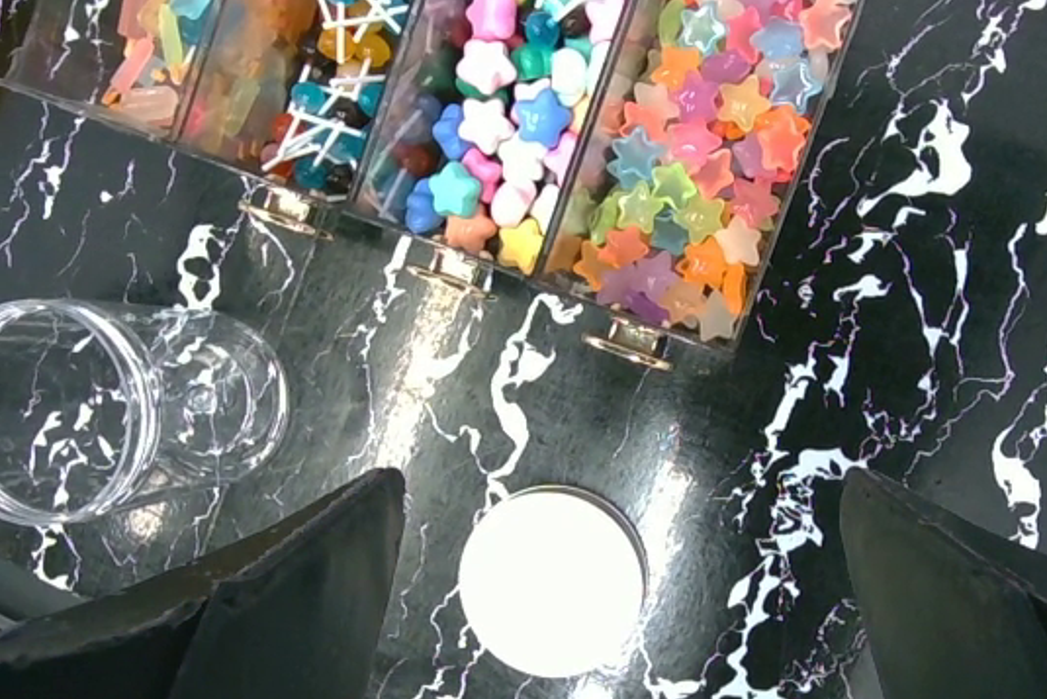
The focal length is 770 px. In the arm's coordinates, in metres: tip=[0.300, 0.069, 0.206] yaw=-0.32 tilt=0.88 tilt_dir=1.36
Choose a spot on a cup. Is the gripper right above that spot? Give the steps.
Cup: pixel (108, 425)
Where the gripper would land: (682, 429)
Offset right in the image ≈ -0.281 m
Offset up in the image ≈ 0.003 m
Image right, in the arm's axes = (cos(yaw), sin(yaw)) = (cos(-0.32), sin(-0.32)) = (0.949, -0.315)
Image up, in the arm's axes = (-sin(yaw), cos(yaw)) = (0.315, 0.949)
Move = offset right × image right + offset up × image up = -0.281 × (0.949, -0.315) + 0.003 × (0.315, 0.949) = (-0.266, 0.091) m
New position = tip + move = (0.300, 0.069) + (-0.266, 0.091) = (0.034, 0.160) m
Length of the move = √((-0.266)² + 0.091²) = 0.281 m
Lined up (within 0.02 m)? 0.281 ≥ 0.02, so no
